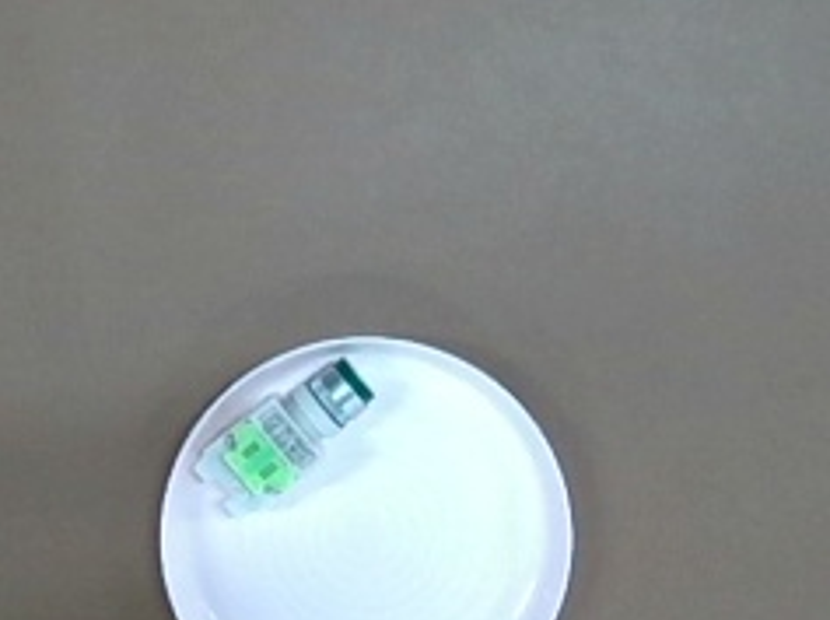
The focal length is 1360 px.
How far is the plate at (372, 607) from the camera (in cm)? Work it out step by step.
Actual span: about 18.4 cm
Edges: (162, 537), (572, 537)
Apparent span = 572 - 162 = 410 px
Depth = focal length * actual span / apparent span = 1360 * 18.4 / 410 = 61.0 cm
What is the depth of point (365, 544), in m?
0.622
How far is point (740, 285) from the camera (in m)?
0.606
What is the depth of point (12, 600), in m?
0.632
